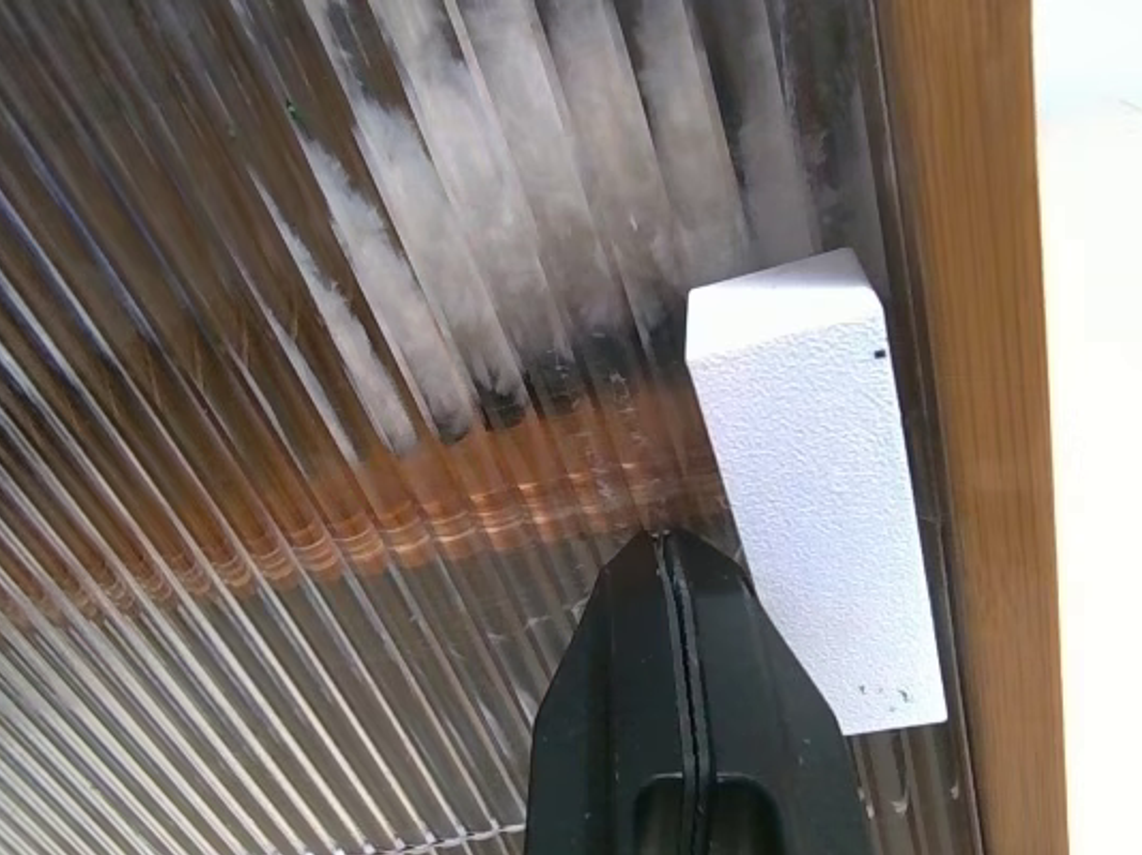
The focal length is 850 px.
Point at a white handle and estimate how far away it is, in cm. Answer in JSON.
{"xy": [818, 482], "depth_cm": 8.6}
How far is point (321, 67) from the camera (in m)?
0.088
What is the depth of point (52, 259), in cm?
9.4
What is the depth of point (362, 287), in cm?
10.5
